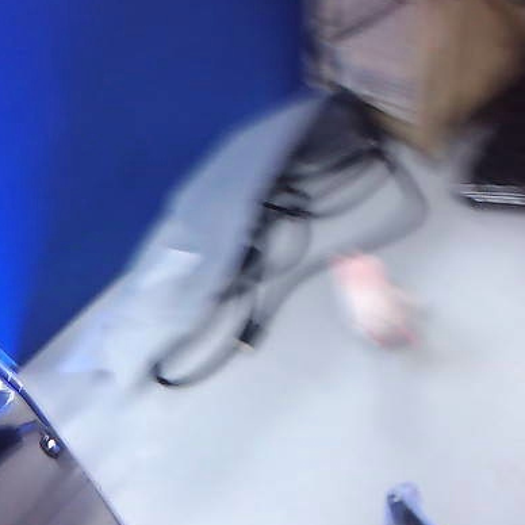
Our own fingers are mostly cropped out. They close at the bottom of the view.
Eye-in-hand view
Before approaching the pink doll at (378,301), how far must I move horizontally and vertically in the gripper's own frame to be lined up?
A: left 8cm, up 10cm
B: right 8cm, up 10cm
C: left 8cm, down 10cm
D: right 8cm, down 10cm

D

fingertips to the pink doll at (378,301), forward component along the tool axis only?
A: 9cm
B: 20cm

B

